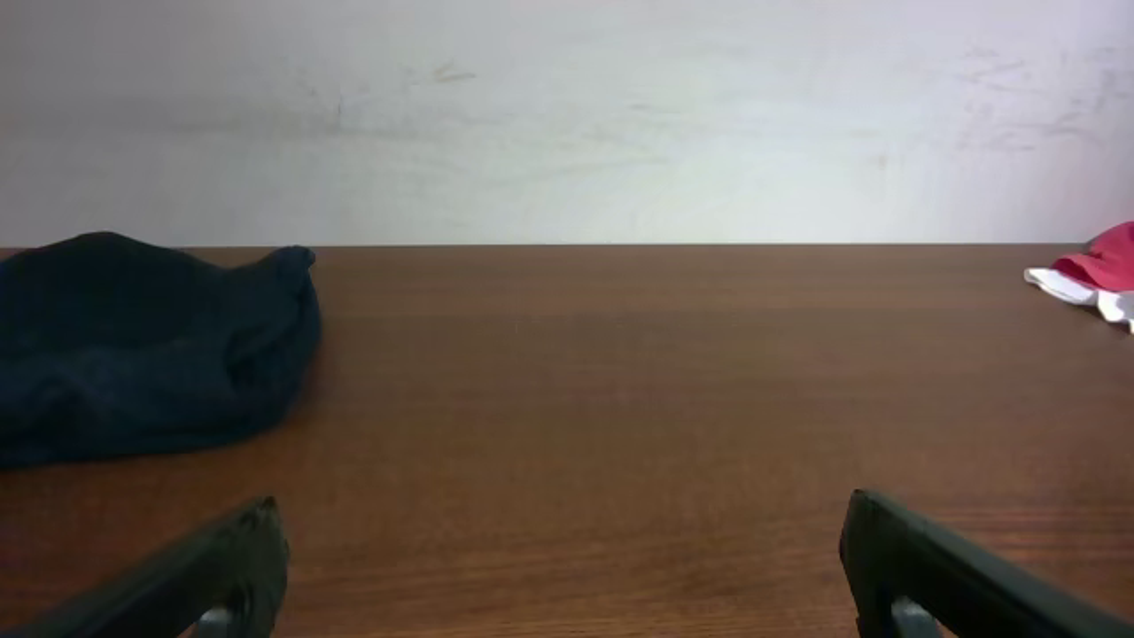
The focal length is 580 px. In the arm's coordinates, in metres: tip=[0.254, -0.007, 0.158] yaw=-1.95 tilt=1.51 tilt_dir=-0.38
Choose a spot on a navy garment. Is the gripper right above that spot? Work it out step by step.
Navy garment: at (124, 378)
Going straight down, the gripper lands: below the picture
Error right in the picture ≈ -0.231 m
Error up in the picture ≈ 0.180 m
Picture right, in the arm's axes = (cos(yaw), sin(yaw)) = (cos(-1.95), sin(-1.95)) = (-0.370, -0.929)
Picture up, in the arm's axes = (-sin(yaw), cos(yaw)) = (0.929, -0.370)
Move = error right * picture right + error up * picture up = -0.231 * (-0.370, -0.929) + 0.180 * (0.929, -0.370) = (0.253, 0.148) m
Target = tip + move = (0.254, -0.007) + (0.253, 0.148) = (0.507, 0.141) m
Length of the move = sqrt(0.253^2 + 0.148^2) = 0.293 m
Lined up (within 0.02 m)? 0.293 >= 0.02, so no
